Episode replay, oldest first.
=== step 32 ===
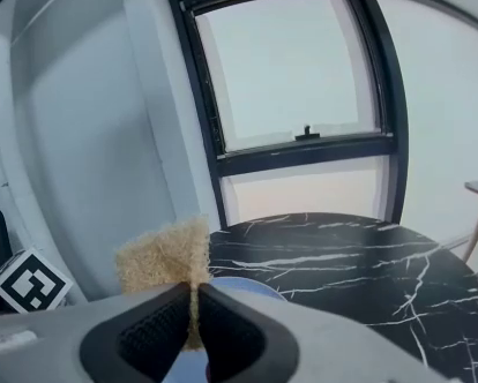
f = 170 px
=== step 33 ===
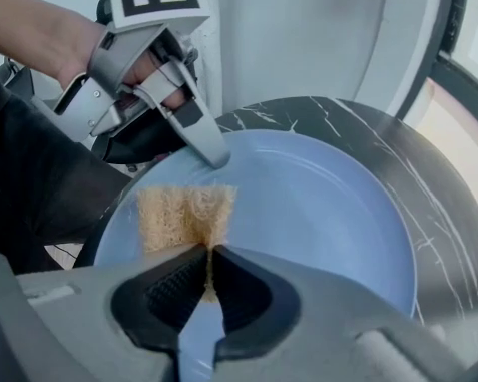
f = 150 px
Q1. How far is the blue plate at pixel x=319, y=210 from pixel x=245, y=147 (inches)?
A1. 3.8

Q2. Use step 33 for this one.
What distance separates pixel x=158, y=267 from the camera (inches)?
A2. 2.7

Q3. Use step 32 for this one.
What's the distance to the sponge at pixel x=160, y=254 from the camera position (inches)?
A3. 4.1

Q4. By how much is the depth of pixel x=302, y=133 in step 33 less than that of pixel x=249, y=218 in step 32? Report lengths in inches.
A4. 29.4

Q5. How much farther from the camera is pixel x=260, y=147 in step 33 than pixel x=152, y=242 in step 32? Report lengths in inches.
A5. 2.0

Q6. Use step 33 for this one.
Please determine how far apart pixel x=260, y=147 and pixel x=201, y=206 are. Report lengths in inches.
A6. 3.4

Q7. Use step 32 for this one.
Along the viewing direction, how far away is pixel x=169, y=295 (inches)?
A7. 3.2

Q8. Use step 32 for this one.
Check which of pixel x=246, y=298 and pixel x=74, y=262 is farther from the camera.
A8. pixel x=74, y=262

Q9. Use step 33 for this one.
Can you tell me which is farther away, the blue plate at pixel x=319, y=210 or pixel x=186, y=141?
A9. blue plate at pixel x=319, y=210

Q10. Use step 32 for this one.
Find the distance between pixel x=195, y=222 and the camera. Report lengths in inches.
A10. 4.6

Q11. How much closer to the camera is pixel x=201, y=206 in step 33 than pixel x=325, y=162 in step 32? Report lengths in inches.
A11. 27.7

